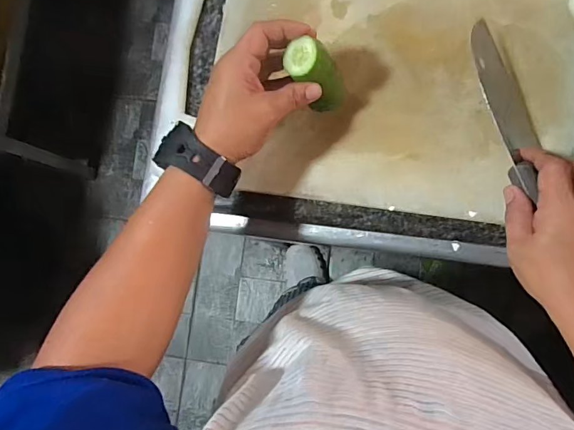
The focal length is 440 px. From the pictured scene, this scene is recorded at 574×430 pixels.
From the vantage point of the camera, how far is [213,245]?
135.2cm

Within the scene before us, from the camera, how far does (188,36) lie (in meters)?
0.49

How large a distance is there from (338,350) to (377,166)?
0.20m

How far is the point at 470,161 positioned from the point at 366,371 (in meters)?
0.24

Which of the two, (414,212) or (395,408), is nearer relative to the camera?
(395,408)

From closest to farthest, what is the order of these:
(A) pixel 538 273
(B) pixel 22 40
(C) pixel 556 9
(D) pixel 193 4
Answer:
1. (A) pixel 538 273
2. (C) pixel 556 9
3. (D) pixel 193 4
4. (B) pixel 22 40

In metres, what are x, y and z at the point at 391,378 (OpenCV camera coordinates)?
(0.066, 0.101, 0.268)

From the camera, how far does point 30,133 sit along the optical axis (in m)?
1.24

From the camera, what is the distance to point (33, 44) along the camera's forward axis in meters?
1.23

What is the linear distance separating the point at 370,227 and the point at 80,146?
125.8cm

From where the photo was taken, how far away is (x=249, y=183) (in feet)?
1.46

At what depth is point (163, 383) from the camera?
52.79 inches

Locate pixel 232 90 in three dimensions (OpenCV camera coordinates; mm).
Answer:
(-42, -99, 347)

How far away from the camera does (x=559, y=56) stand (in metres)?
0.41

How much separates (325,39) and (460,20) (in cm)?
13.9

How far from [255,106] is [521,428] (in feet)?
0.93

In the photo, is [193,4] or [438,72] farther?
[193,4]

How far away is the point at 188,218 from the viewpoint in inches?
14.15

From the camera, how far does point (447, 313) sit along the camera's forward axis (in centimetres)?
38.8

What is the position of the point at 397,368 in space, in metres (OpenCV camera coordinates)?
(0.072, 0.099, 0.280)

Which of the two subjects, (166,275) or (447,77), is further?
(447,77)

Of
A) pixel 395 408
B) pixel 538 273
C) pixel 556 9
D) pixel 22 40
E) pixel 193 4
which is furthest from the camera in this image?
pixel 22 40

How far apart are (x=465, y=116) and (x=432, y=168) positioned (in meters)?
0.06
